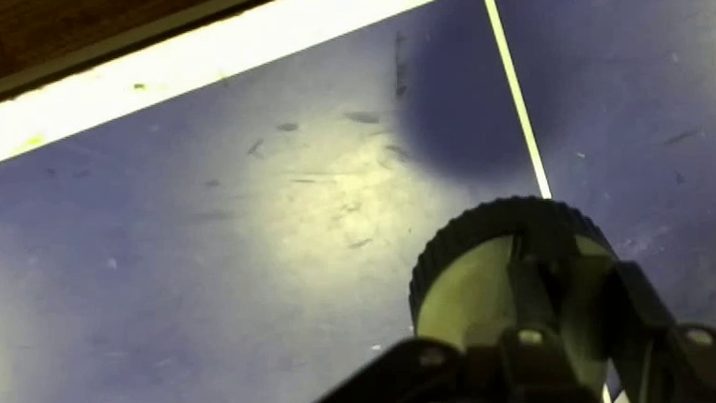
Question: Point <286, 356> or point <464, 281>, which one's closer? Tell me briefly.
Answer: Point <464, 281> is in front.

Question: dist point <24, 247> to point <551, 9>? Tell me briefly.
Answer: 9.2 inches

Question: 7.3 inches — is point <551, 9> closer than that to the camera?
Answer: No.

